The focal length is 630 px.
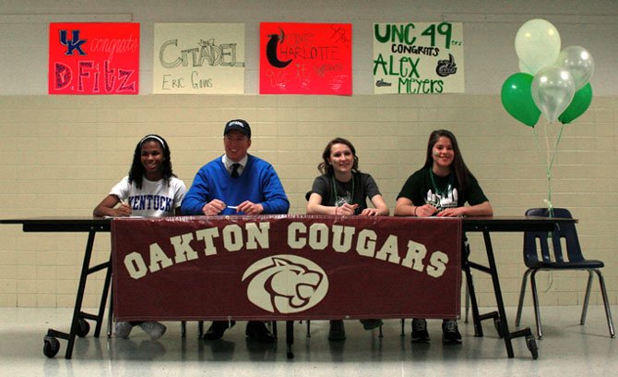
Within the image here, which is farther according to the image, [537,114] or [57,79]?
[57,79]

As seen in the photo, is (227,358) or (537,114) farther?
(537,114)

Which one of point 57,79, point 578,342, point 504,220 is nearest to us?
point 504,220

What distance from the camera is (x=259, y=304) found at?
10.5 feet

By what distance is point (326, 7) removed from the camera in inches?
206

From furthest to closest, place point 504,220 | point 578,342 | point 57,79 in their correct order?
1. point 57,79
2. point 578,342
3. point 504,220

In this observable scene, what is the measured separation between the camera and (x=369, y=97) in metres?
5.20

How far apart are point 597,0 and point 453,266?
3316 millimetres

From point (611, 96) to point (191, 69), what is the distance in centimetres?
350

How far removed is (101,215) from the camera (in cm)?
384

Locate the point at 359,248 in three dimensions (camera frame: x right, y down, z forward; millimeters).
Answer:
(256, 303, 3207)

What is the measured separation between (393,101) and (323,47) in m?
0.73

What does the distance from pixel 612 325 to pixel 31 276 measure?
4.34 m

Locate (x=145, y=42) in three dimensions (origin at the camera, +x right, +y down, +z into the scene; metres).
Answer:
(-1.35, -1.20, 5.19)

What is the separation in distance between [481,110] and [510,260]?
4.12 ft

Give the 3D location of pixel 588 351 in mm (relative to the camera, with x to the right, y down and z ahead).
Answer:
(1548, 900, 3488)

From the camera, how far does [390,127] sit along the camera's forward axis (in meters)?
5.20

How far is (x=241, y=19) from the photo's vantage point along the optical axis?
17.1ft

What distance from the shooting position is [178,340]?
12.3ft

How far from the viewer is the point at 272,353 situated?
11.2 feet

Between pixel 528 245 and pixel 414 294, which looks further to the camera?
pixel 528 245

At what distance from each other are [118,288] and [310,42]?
2.79 meters

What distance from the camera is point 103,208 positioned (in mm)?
3877
